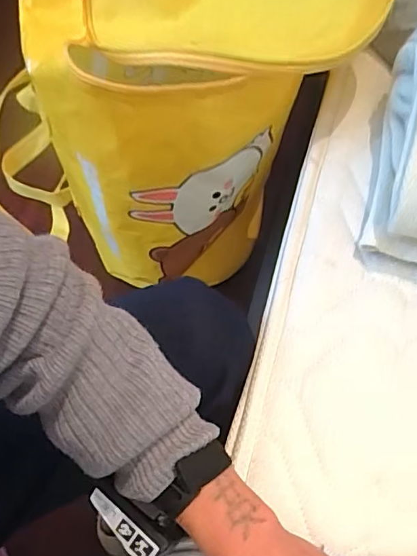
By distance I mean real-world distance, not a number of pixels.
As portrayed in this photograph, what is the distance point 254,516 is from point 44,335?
0.17 m

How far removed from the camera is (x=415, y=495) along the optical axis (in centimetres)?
36.4

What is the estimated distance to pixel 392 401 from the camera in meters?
0.41

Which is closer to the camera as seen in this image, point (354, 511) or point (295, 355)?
point (354, 511)

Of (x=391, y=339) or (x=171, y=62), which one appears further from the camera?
(x=171, y=62)

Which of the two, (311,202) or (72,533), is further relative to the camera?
(72,533)

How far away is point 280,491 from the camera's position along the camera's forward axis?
36.4 centimetres

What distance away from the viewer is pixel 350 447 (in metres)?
0.39

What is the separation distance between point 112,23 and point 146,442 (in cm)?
47.1

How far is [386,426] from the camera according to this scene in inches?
15.57

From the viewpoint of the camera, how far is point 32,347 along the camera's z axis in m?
0.29

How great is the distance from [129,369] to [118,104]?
0.27m

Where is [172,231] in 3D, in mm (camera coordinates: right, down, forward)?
(-44, -47, 680)

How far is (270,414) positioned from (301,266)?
0.474ft

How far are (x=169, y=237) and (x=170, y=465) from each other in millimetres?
436

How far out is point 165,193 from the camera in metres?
0.61

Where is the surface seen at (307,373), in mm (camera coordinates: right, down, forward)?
(86, 85, 421)

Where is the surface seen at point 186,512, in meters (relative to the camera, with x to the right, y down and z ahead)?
(-0.014, 0.146, 0.286)

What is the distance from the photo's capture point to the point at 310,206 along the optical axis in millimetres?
513

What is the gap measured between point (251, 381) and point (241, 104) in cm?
25.5

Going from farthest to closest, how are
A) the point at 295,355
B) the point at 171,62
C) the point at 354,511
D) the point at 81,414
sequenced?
the point at 171,62 > the point at 295,355 > the point at 354,511 > the point at 81,414

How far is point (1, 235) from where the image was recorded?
0.935ft

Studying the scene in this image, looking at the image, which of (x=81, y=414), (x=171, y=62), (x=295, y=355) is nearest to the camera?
(x=81, y=414)
